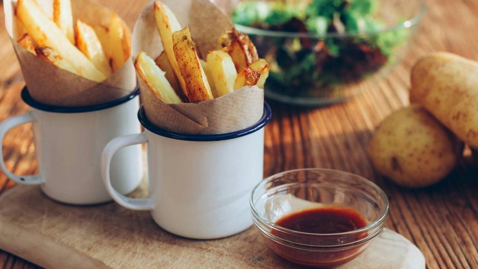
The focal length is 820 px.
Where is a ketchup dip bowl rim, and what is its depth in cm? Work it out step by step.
Position in the image: (283, 230)
Edges: (251, 210), (385, 218)
Apparent size = √((385 − 251)² + (218 − 210)²) = 134 px
True size ≈ 8.8 cm
Distance from the camera = focal length × true size ÷ apparent size = 820 × 8.8 ÷ 134 = 53.9 cm
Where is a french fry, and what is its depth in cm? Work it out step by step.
Position in the image: (191, 66)
Edges: (178, 31), (202, 100)
Apparent size = √((202 − 178)² + (100 − 31)²) = 73 px
True size ≈ 4.6 cm
Distance from the camera = focal length × true size ÷ apparent size = 820 × 4.6 ÷ 73 = 51.7 cm
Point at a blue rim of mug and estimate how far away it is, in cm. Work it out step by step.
Position in the image: (205, 136)
Edges: (146, 128), (269, 120)
Apparent size = √((269 − 146)² + (128 − 120)²) = 123 px
True size ≈ 8.1 cm
Distance from the camera = focal length × true size ÷ apparent size = 820 × 8.1 ÷ 123 = 54.0 cm
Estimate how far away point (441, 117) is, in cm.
65.8
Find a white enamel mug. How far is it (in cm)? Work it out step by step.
Position in the image: (196, 178)
Edges: (102, 175), (260, 180)
Apparent size = √((260 − 102)² + (180 − 175)²) = 158 px
True size ≈ 10.7 cm
Distance from the camera = focal length × true size ÷ apparent size = 820 × 10.7 ÷ 158 = 55.5 cm
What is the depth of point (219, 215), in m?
0.56
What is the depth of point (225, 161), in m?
0.55
